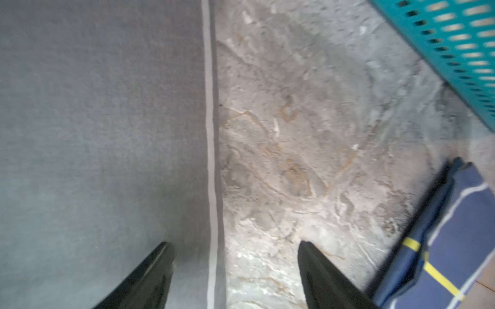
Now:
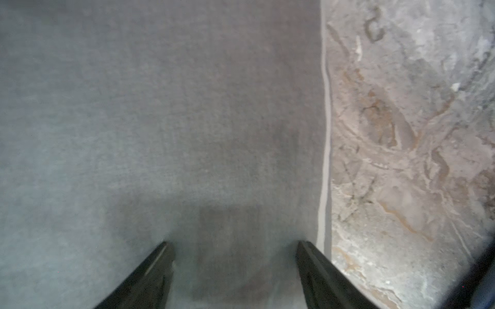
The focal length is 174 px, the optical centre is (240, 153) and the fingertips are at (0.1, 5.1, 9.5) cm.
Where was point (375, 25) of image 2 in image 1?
[288, 109]
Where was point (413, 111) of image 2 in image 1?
[323, 169]
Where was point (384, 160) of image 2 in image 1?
[302, 207]
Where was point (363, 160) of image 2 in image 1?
[285, 209]
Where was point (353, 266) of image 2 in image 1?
[283, 289]
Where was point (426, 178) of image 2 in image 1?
[336, 215]
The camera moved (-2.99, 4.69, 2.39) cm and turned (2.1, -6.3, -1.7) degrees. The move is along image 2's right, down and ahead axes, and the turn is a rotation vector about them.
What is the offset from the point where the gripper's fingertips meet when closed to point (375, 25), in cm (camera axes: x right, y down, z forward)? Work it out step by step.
Same point in image 1: (288, 109)
Lens distortion: small
Corrected for the turn = (288, 109) rotated by (-2.1, 6.3, 1.7) degrees = (310, 116)
Disparity in y = 116 - 25 = 91 px
Pixels from centre = 116 - 153 = -37 px
Depth = (focal length * move down - pixels from centre * move ahead) / disparity = (174 * 4.69 - (-37) * 2.39) / 91 = (816.06 - (-88.43)) / 91 = 904.49 / 91 = 9.9 cm
Right of the camera ≈ 7.8 cm
Down from the camera ≈ -6.8 cm
From the fingertips = (right, down, depth) - fingertips = (7.8, -6.8, 9.9) - (0.1, 5.1, 9.5) = (7.7, -11.9, 0.4) cm
Would closing now pinch that exact spot? no
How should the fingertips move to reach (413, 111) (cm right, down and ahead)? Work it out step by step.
Same point in image 1: (323, 169)
Lens distortion: small
Corrected for the turn = (323, 169) rotated by (-2.1, 6.3, 1.7) degrees = (348, 180)
Disparity in y = 180 - 111 = 69 px
Pixels from centre = 180 - 153 = 27 px
Depth = (focal length * move down - pixels from centre * move ahead) / disparity = (174 * 4.69 - 27 * 2.39) / 69 = (816.06 - 64.53) / 69 = 751.53 / 69 = 10.9 cm
Right of the camera ≈ 10.9 cm
Down from the camera ≈ -2.4 cm
From the fingertips = (right, down, depth) - fingertips = (10.9, -2.4, 10.9) - (0.1, 5.1, 9.5) = (10.8, -7.5, 1.4) cm
Would closing now pinch that exact spot? no
